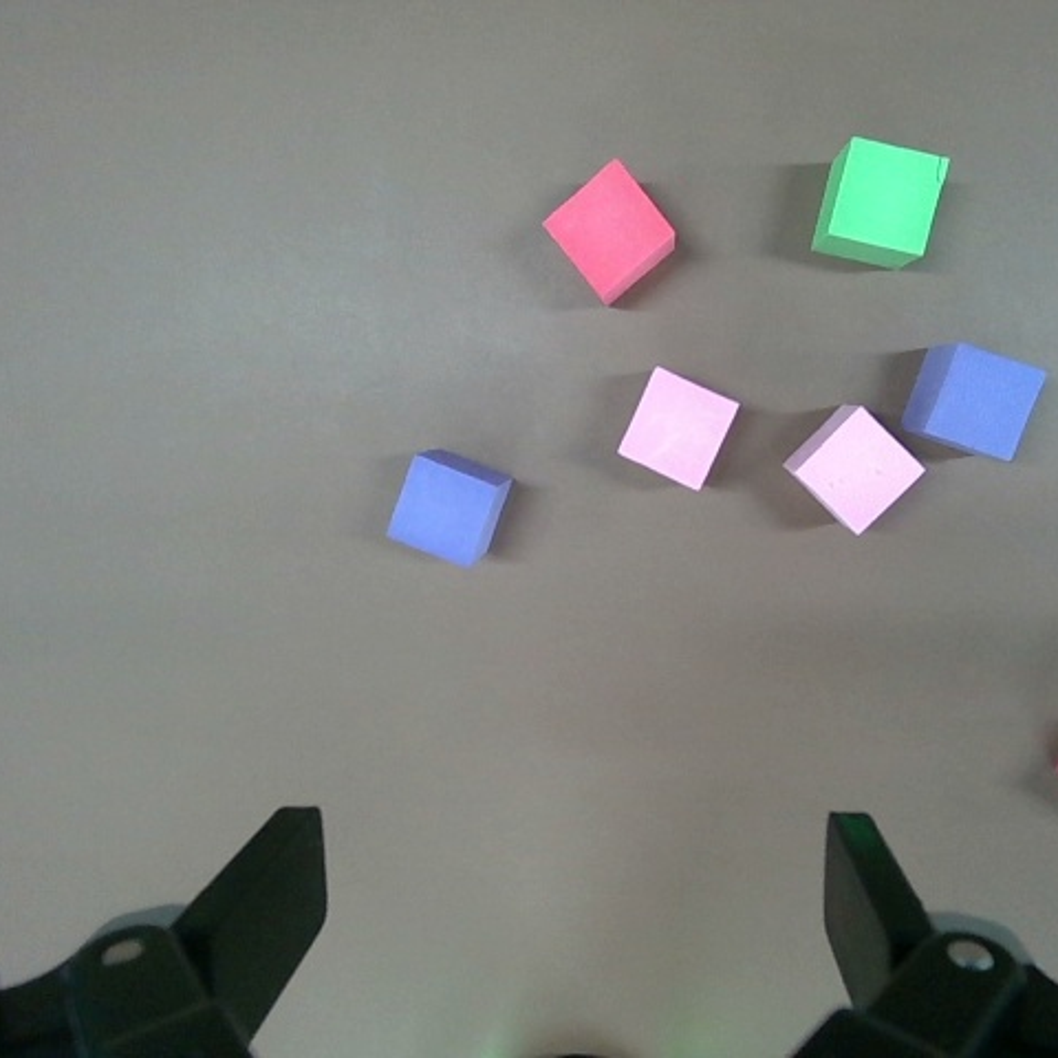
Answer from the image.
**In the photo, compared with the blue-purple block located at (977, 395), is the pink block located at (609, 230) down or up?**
up

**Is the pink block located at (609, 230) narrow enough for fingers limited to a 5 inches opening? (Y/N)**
Y

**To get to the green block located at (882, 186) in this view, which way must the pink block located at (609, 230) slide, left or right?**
right

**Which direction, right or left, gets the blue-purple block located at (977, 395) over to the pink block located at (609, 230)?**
left

